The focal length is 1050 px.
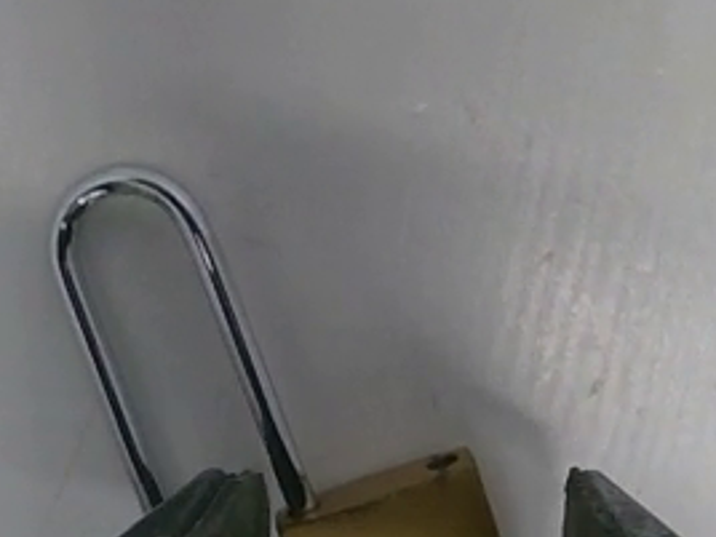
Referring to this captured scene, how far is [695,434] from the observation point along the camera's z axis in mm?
158

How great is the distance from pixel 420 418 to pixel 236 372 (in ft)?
0.092

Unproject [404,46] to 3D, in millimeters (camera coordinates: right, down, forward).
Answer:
(7, -31, 150)

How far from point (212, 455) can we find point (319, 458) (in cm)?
1.6

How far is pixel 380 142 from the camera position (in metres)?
0.151

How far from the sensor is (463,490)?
14.1cm

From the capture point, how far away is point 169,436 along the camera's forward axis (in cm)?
15.3

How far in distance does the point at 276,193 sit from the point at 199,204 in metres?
0.011

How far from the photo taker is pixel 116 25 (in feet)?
0.483

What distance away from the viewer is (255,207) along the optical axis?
0.150 meters

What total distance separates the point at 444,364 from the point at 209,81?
0.171ft

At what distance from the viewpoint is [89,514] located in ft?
0.502

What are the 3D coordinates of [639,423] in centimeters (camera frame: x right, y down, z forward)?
(4.3, 2.4, 15.7)

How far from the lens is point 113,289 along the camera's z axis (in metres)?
0.150

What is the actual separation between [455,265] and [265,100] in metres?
0.036

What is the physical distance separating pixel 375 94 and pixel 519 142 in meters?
0.022

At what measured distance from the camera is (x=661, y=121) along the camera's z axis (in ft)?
0.501

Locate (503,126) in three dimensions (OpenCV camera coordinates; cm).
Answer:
(2.1, -2.0, 15.1)
